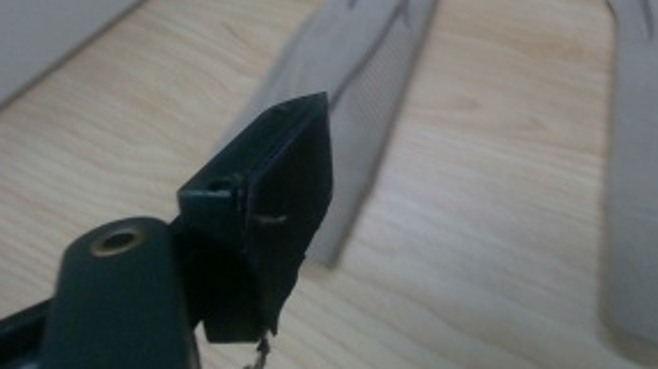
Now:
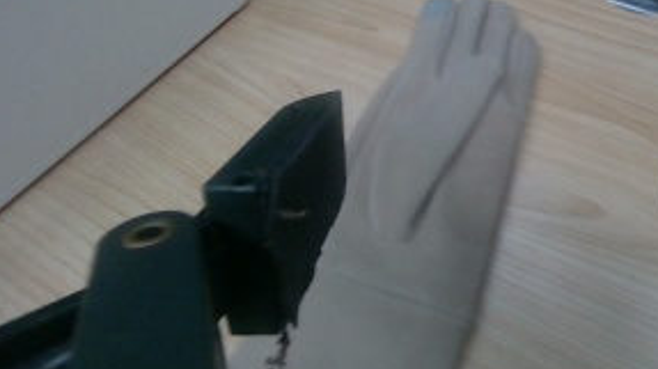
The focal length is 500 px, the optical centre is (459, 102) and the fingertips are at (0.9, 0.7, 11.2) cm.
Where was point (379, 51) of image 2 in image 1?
out of view
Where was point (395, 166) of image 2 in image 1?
[308, 77]
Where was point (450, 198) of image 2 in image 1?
[353, 98]
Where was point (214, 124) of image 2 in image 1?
[157, 62]
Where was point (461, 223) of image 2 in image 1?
[362, 115]
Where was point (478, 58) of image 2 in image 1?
out of view
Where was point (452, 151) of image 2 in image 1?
[357, 64]
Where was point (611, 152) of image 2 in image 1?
[492, 64]
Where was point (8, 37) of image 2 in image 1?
out of view
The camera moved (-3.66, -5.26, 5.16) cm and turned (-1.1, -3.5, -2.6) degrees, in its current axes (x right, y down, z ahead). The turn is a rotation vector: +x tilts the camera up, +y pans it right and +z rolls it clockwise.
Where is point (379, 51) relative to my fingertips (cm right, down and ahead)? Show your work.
Same point in image 1: out of view, so can't triangulate
Depth by eye ~ 30.5 cm
Right of the camera = (x - centre x) * depth / focal length = (379 - 459) * 30.5 / 500 = -4.9 cm
Down from the camera = (y - centre y) * depth / focal length = (51 - 102) * 30.5 / 500 = -3.1 cm
From the fingertips = (right, down, depth) - fingertips = (-4.9, -3.1, 30.5) - (0.9, 0.7, 11.2) = (-5.8, -3.8, 19.3) cm
If I closed now, would that point be between the fingertips? no
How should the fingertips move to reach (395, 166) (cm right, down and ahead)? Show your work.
Same point in image 1: (308, 77)
Lens distortion: small
Without the rotation = (308, 77) rotated by (1.1, 3.5, 2.6) degrees = (342, 62)
Disparity in y = 62 - 166 = -104 px
Pixels from centre = 62 - 102 = -40 px
Depth = (focal length * move down - pixels from centre * move ahead) / disparity = (500 * (-5.26) - (-40) * 5.16) / (-104) = (-2630 - (-206.4)) / (-104) = -2423.6 / (-104) = 23.3 cm
Right of the camera = (x - centre x) * depth / focal length = (395 - 459) * 23.3 / 500 = -3.0 cm
Down from the camera = (y - centre y) * depth / focal length = (166 - 102) * 23.3 / 500 = 3.0 cm
From the fingertips = (right, down, depth) - fingertips = (-3.0, 3.0, 23.3) - (0.9, 0.7, 11.2) = (-3.9, 2.3, 12.1) cm
If I closed now, would that point be between the fingertips? no
